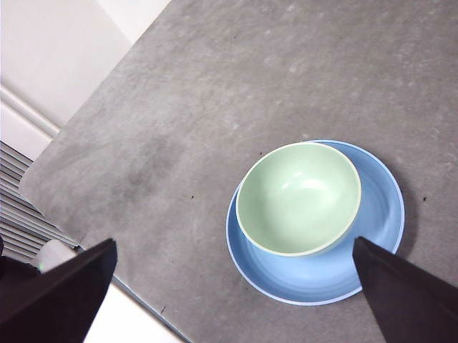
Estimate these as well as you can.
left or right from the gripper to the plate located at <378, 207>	right
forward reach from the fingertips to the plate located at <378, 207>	8 inches
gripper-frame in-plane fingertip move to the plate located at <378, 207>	right: 6 inches; down: 4 inches
